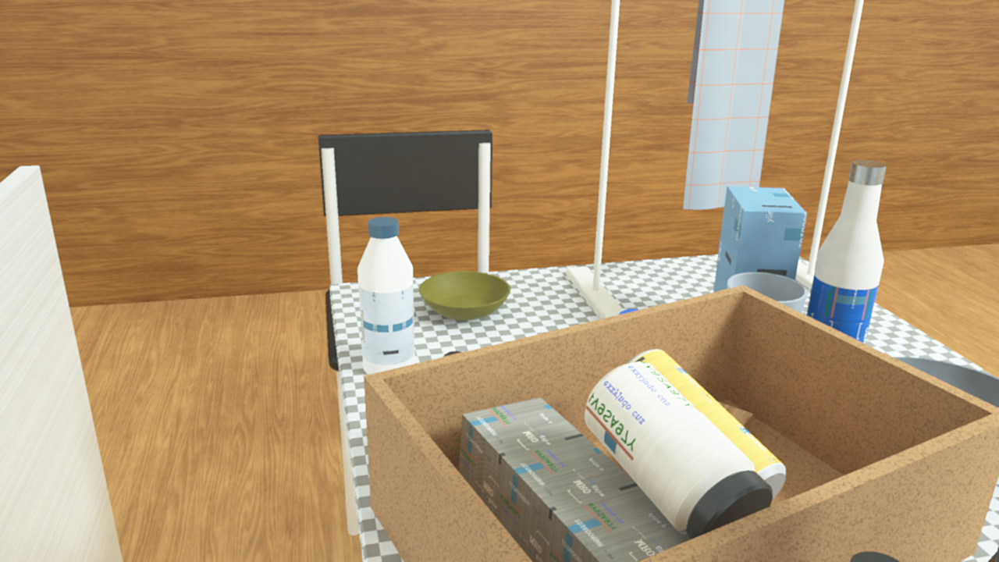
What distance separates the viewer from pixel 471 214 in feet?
10.427

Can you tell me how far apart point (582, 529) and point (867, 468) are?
0.180 metres

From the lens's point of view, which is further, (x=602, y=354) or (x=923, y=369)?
(x=923, y=369)

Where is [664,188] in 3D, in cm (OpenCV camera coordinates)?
(68.6, -38.4, 331.8)

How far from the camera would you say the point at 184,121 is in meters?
2.815

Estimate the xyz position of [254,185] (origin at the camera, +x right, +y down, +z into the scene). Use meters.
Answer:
(-0.904, -0.353, 2.952)

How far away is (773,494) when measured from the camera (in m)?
0.557

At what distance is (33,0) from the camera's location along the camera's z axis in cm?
257.6

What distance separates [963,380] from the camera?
29.83 inches

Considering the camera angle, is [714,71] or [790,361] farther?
[714,71]

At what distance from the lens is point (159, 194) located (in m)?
2.892

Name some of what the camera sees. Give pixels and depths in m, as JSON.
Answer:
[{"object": "bowl", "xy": [464, 294], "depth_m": 1.009}]

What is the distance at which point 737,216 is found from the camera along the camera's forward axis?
2.763 feet

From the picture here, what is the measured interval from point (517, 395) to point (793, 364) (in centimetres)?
25.2

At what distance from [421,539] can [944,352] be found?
670 millimetres

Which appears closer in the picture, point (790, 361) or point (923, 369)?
point (790, 361)

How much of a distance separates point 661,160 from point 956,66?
1.351 meters

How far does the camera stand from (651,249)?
3415 mm
